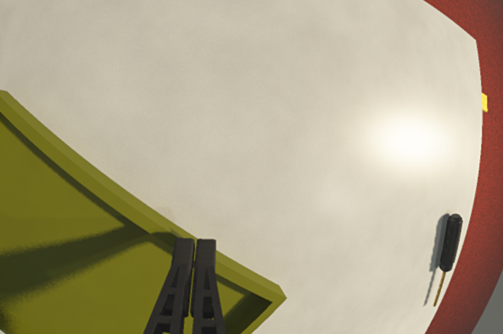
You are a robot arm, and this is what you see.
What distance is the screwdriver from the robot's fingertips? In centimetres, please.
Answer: 22.9
